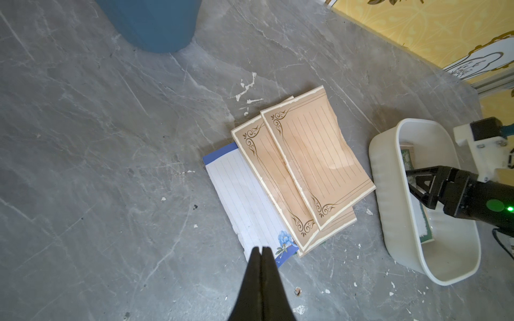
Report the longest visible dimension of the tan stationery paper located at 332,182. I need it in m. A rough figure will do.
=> 0.18m.
